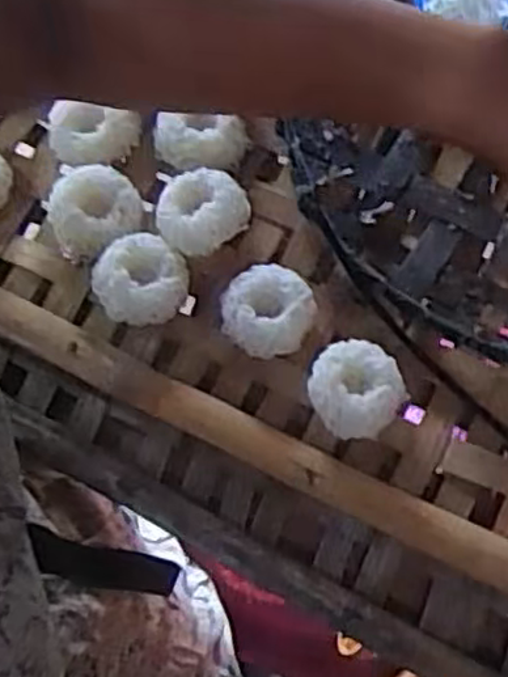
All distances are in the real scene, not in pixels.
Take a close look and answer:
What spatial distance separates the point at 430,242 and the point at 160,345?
17.0 centimetres

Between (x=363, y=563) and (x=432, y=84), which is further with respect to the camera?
(x=363, y=563)

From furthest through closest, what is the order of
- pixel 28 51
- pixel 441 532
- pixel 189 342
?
1. pixel 189 342
2. pixel 441 532
3. pixel 28 51

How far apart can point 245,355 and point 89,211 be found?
12.2cm

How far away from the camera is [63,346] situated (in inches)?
19.89

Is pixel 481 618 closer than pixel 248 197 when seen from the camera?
Yes

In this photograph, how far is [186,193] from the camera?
0.497 meters

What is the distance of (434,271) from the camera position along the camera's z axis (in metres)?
0.499

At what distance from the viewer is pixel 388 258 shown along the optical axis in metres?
0.502

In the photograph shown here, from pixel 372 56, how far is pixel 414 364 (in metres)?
0.185

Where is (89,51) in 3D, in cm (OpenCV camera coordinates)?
(-6.9, -12.1, 37.5)

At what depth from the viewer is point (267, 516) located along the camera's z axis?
492 mm

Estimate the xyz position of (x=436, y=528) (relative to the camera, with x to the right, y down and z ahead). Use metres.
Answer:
(0.099, 0.103, 0.457)

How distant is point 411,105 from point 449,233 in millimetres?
123

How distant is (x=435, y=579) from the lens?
0.472 m

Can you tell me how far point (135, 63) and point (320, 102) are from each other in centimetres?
8.6

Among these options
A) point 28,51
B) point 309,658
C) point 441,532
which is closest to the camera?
point 28,51

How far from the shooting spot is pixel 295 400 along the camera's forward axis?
49.3 centimetres

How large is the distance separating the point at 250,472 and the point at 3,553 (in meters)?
0.173

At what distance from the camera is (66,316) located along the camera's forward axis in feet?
1.714

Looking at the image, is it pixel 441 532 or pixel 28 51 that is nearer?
pixel 28 51

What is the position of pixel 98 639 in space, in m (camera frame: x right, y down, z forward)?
(-0.086, 0.168, 0.482)

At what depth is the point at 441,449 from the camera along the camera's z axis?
0.474 m
